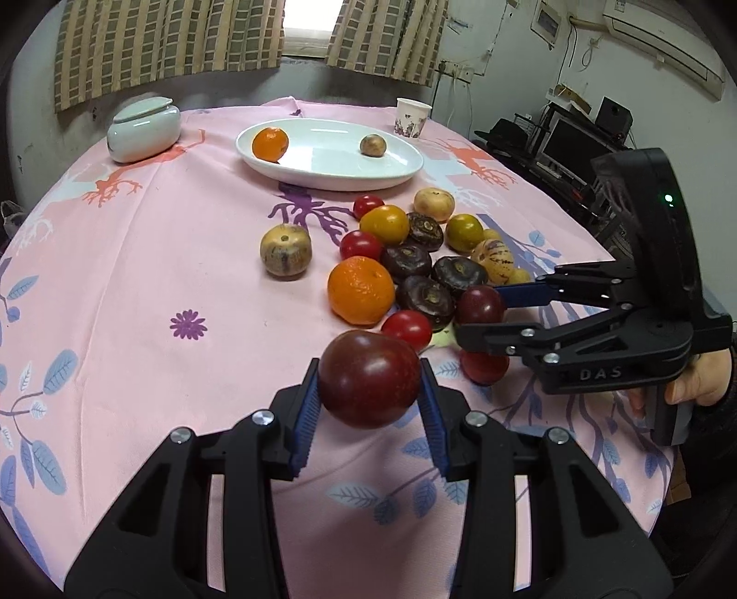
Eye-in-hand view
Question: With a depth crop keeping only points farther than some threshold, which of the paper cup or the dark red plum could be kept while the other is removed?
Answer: the paper cup

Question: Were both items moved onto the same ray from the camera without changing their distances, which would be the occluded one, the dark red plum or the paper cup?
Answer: the paper cup

